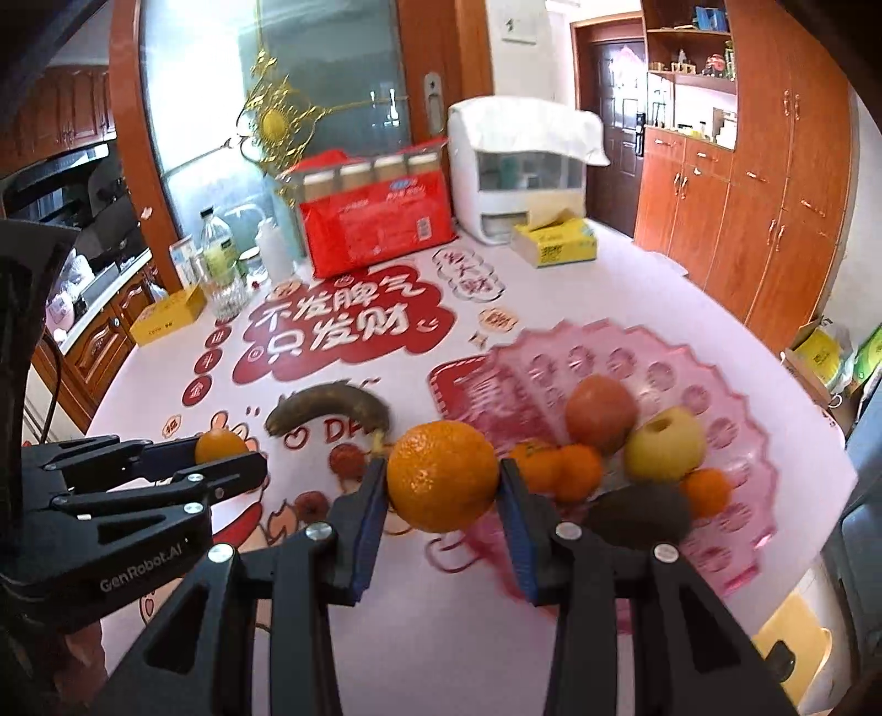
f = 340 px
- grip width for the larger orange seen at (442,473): 4 cm
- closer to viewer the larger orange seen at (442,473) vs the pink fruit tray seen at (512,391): the larger orange
